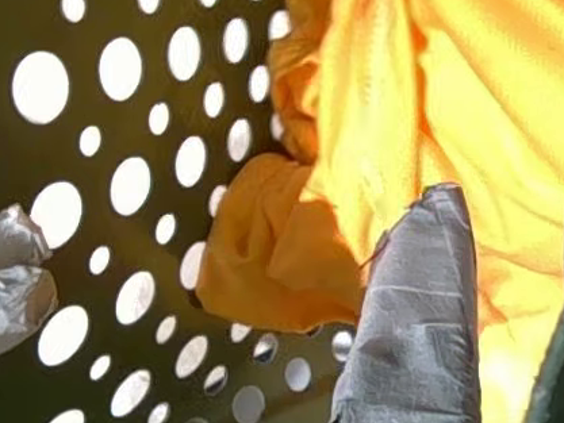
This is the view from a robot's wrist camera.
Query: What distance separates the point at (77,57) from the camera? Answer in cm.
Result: Looks like 23.5 centimeters.
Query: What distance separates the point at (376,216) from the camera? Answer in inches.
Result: Estimated at 10.3 inches.
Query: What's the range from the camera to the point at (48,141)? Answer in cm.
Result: Approximately 23.3 centimeters.
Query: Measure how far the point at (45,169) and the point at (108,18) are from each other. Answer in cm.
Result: Estimated: 4.2 centimeters.
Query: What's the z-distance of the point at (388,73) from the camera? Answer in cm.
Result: I'd say 26.4 centimeters.
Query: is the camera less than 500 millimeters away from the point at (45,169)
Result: yep
